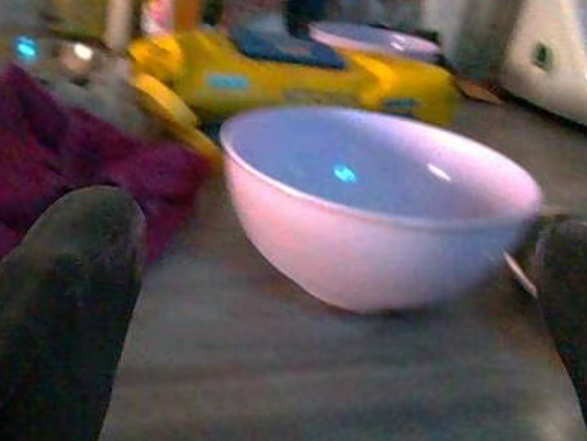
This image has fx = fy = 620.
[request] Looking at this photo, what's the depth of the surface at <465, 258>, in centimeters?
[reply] 22.8 cm
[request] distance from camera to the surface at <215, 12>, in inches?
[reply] 23.9 in
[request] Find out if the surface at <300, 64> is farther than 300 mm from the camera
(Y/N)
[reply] Y
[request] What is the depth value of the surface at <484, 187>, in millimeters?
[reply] 297 mm
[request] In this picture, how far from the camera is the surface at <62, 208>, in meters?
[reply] 0.087 m
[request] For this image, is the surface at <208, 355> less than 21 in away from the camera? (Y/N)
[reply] Y
